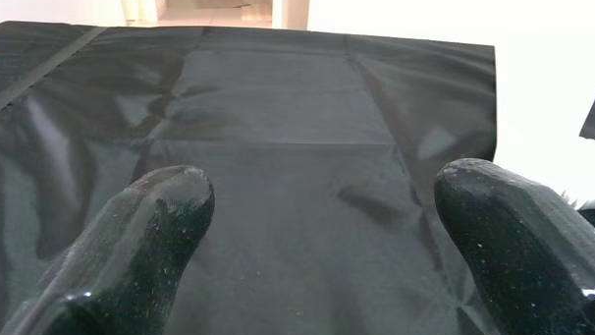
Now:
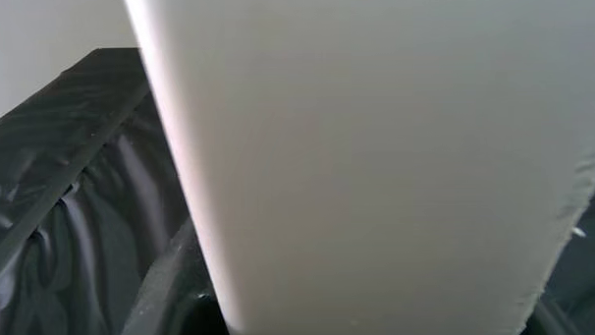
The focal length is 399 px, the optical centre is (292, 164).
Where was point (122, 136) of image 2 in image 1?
[30, 96]
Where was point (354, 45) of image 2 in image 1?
out of view
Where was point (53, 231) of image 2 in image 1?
out of view
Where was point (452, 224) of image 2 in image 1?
out of view
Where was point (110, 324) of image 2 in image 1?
[1, 260]
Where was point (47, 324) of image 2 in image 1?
out of view
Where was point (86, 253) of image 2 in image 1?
out of view
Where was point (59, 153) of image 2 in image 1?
out of view
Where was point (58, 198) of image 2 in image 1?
out of view
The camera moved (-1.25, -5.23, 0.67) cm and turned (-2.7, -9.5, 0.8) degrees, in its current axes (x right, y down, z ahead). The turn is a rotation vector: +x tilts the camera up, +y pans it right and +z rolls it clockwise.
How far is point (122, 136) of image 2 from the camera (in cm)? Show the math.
Match in image 1: (30, 96)
Lens distortion: small
With the camera's turn undone = (30, 96) rotated by (2.7, 9.5, -0.8) degrees = (113, 86)
Disparity in y = 86 - 136 = -50 px
Pixels from centre = 86 - 164 = -78 px
Depth = (focal length * move down - pixels from centre * move ahead) / disparity = (399 * (-5.23) - (-78) * 0.67) / (-50) = (-2086.77 - (-52.26)) / (-50) = -2034.51 / (-50) = 40.7 cm
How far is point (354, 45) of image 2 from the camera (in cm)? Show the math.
Match in image 1: out of view, so can't triangulate
Depth by eye ~ 4.2 cm
